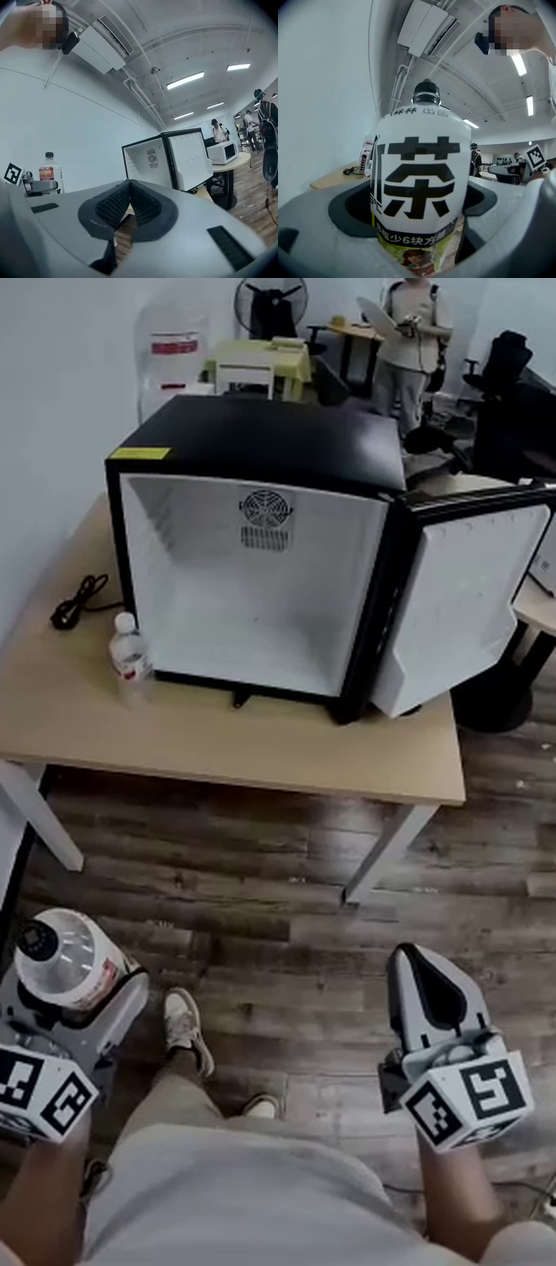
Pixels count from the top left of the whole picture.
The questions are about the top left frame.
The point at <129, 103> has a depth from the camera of 254 centimeters.
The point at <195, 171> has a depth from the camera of 55 centimeters.
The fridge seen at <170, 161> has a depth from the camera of 53 centimeters.
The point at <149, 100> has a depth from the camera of 256 centimeters.
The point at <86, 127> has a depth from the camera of 100 centimeters.
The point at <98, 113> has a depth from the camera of 125 centimeters.
